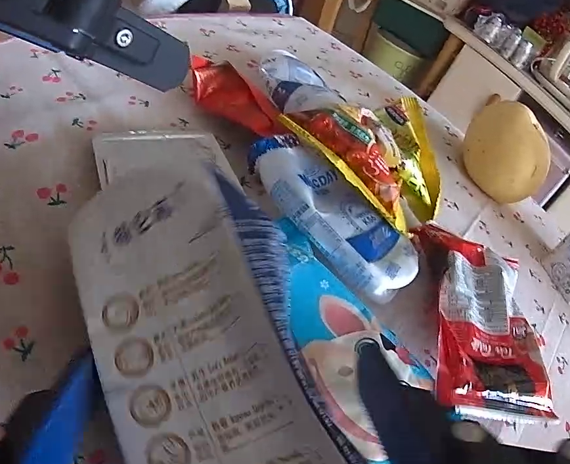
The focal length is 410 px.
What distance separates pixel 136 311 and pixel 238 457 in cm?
4.7

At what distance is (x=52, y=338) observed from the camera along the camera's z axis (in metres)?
0.116

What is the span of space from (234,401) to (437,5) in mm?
1561

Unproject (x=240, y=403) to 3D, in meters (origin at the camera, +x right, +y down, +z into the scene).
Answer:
(-0.009, 0.039, 0.087)

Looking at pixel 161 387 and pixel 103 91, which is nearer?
pixel 161 387

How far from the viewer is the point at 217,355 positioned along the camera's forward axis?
0.092 metres

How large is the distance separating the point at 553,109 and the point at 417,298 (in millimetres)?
1235

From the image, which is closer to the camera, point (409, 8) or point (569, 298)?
point (569, 298)

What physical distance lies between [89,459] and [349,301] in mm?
105

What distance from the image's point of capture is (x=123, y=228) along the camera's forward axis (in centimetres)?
11.2

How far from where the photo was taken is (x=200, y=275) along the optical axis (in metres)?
0.101

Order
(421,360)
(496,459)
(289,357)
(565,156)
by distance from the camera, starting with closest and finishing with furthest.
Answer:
(496,459)
(289,357)
(421,360)
(565,156)

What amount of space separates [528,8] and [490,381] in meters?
1.441

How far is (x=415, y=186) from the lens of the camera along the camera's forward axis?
0.701 ft

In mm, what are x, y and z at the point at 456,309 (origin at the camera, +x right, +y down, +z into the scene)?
(79, 34, 171)

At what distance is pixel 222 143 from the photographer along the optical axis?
0.716 ft

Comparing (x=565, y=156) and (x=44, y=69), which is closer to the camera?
(x=44, y=69)

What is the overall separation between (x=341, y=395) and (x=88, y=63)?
0.803 ft

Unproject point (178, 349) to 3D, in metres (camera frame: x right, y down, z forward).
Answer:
(-0.026, 0.029, 0.095)

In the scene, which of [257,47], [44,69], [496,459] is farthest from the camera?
[257,47]

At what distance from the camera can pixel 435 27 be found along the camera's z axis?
124.6 cm

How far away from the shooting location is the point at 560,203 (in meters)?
1.099

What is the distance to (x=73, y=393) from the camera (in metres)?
0.085
